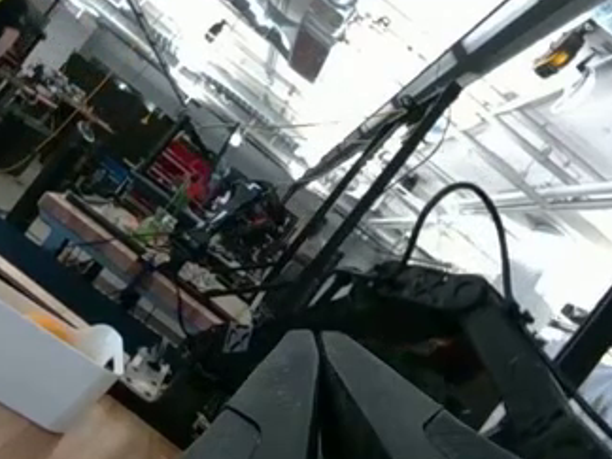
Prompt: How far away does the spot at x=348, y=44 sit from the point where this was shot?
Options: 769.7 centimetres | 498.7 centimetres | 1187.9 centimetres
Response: 498.7 centimetres

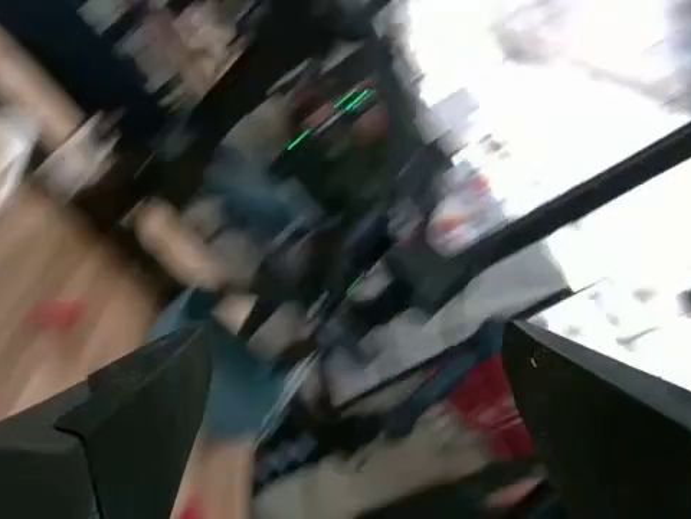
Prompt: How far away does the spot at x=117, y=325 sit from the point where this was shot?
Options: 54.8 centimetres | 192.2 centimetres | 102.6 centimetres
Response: 54.8 centimetres

